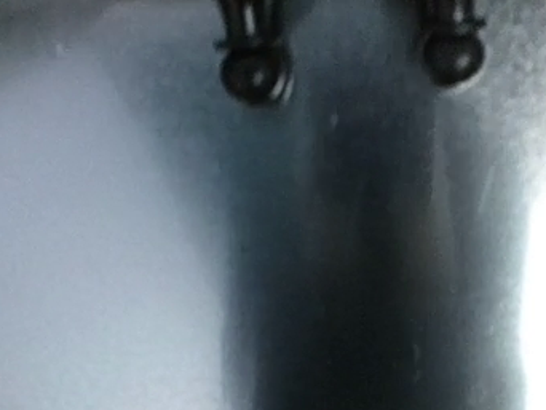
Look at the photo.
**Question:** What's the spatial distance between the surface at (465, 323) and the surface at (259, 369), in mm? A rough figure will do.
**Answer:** approximately 32mm

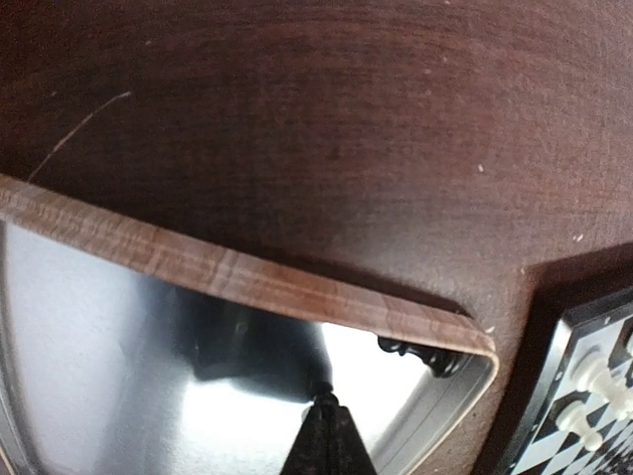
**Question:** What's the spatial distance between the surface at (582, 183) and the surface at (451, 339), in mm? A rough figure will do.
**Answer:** approximately 70mm

